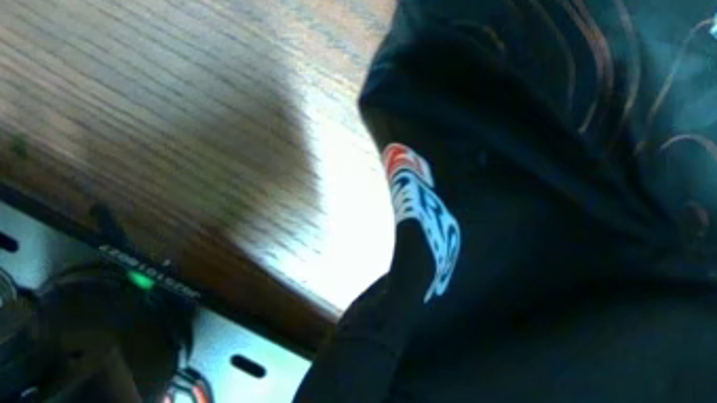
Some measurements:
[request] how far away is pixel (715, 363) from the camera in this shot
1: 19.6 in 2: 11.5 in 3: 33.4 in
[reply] 2: 11.5 in
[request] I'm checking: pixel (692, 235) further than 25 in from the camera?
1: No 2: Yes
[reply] 1: No
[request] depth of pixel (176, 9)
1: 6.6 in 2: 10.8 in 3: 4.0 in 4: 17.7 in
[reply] 2: 10.8 in
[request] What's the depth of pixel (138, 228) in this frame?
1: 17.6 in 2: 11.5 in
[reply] 2: 11.5 in
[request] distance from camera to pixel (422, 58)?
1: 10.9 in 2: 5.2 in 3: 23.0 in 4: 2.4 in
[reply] 1: 10.9 in
